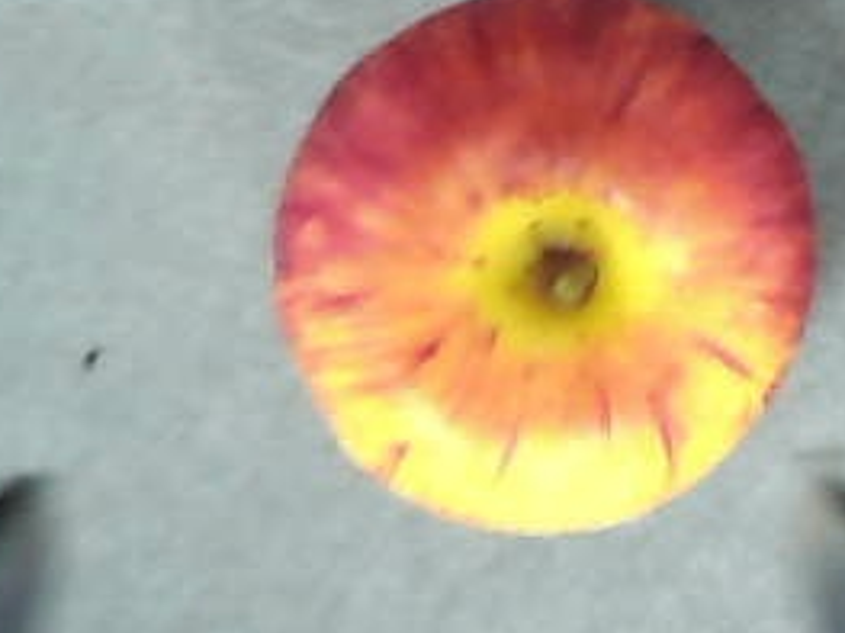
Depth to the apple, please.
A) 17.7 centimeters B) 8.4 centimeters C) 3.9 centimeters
A) 17.7 centimeters
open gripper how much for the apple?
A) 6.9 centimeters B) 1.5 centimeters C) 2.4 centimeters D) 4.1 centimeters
A) 6.9 centimeters
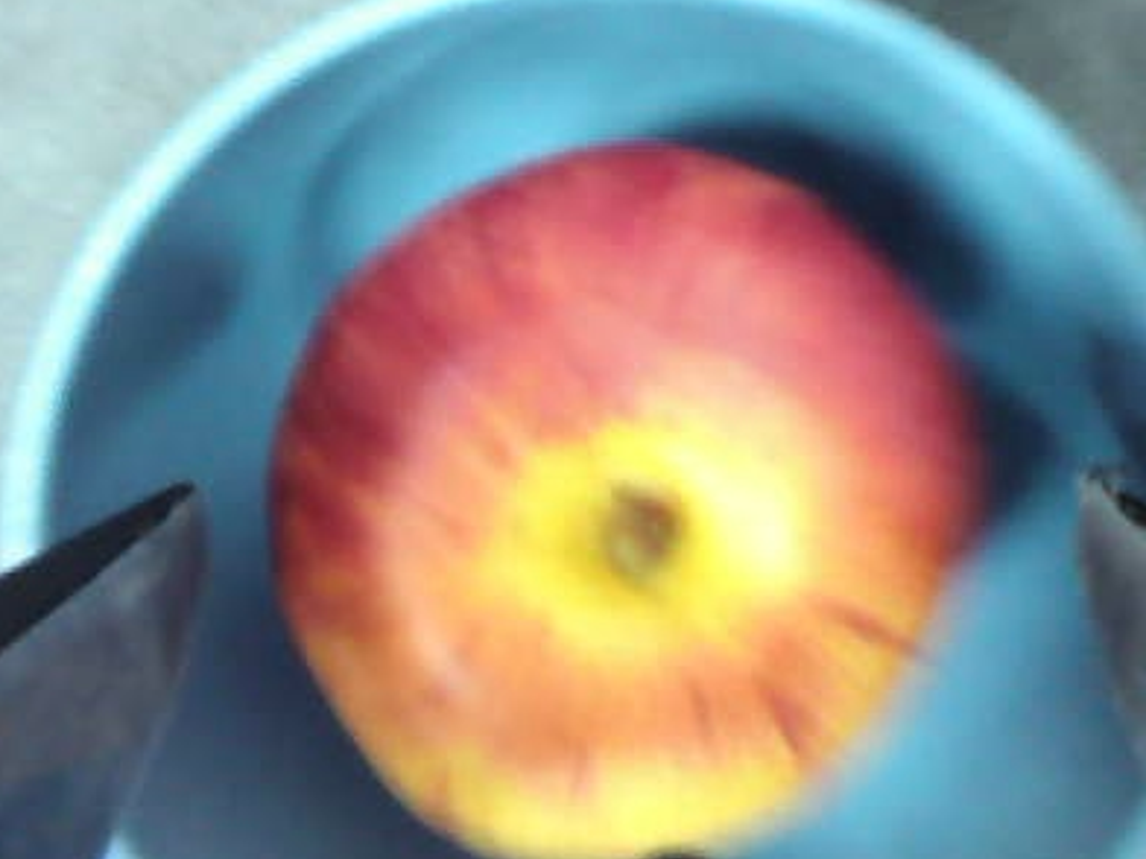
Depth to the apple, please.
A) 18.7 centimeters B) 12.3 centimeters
B) 12.3 centimeters
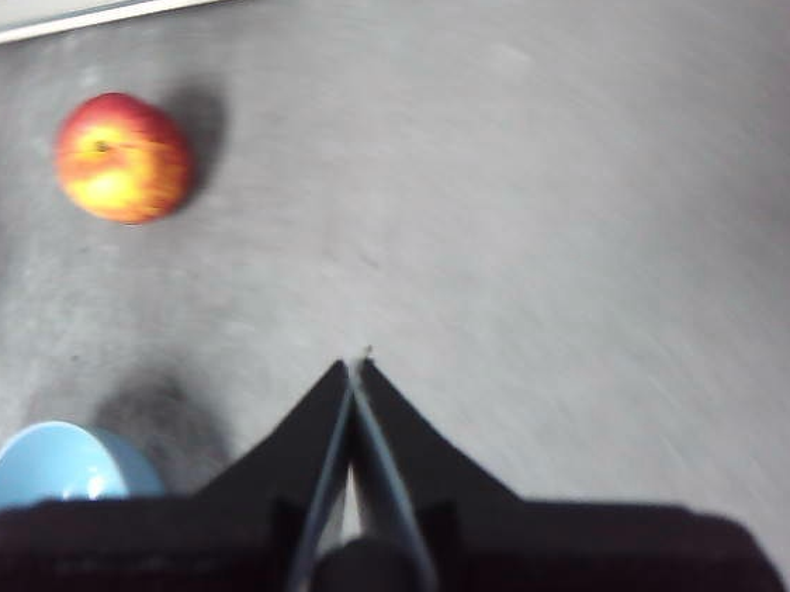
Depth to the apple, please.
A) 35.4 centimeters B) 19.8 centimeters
A) 35.4 centimeters
